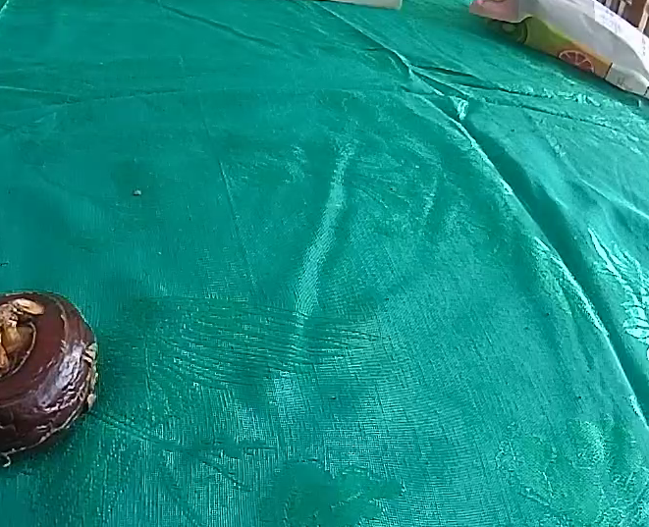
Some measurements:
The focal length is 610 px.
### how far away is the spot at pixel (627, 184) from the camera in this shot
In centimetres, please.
~29.6 cm

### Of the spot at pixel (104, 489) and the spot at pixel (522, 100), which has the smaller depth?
the spot at pixel (104, 489)

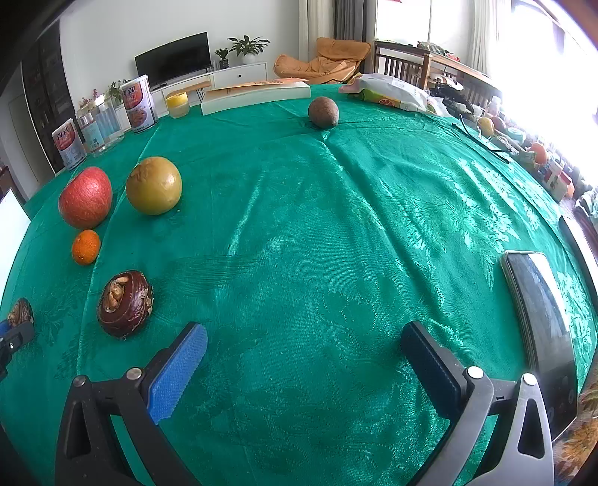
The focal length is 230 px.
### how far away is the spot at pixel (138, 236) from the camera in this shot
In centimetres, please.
~15.8 cm

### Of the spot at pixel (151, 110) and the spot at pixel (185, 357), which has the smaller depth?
the spot at pixel (185, 357)

